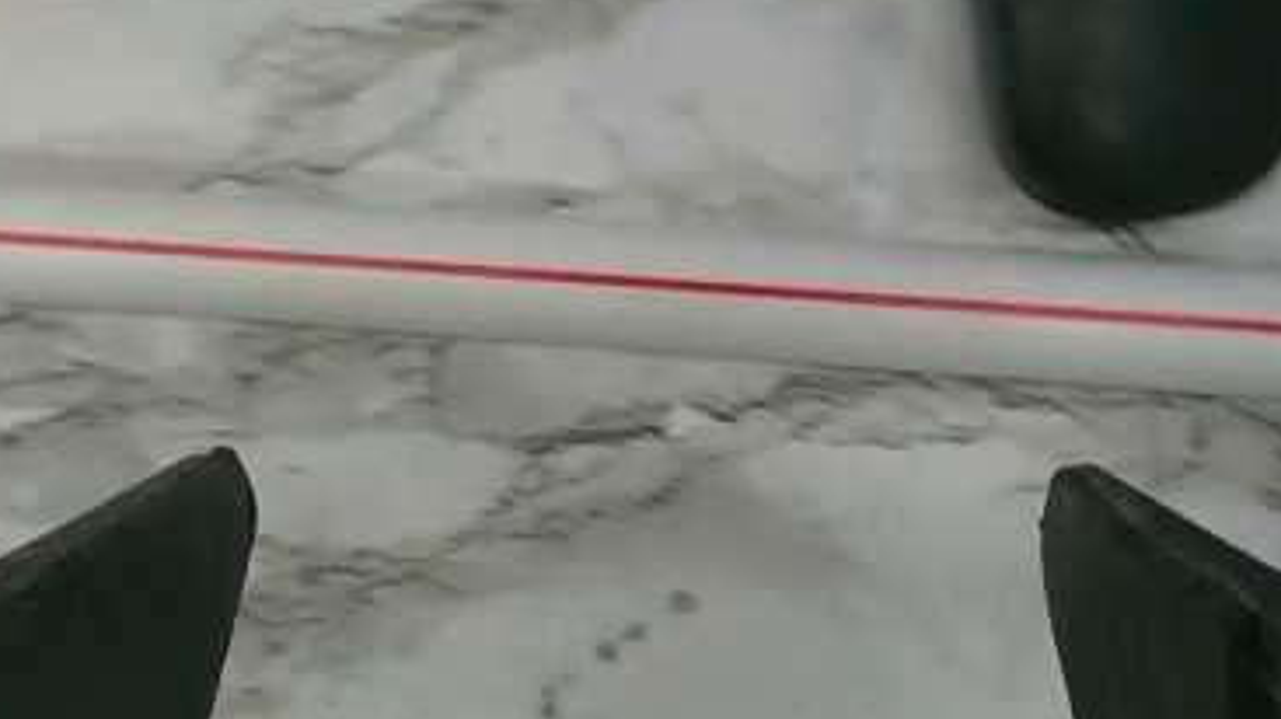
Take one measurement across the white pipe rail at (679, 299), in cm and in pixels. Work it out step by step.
Real size: about 2.2 cm
Edges: (676, 349), (684, 238)
Size in pixels = sqrt((684 - 676)^2 + (349 - 238)^2) = 111 px
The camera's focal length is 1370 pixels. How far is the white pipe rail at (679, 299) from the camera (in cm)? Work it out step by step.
Distance = focal length * real size / size in pixels = 1370 * 2.2 / 111 = 27.2 cm
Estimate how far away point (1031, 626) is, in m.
0.278
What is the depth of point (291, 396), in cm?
29.0
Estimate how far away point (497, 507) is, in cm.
28.6
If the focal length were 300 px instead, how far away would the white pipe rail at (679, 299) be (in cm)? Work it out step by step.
Distance = focal length * real size / size in pixels = 300 * 2.2 / 111 = 5.9 cm
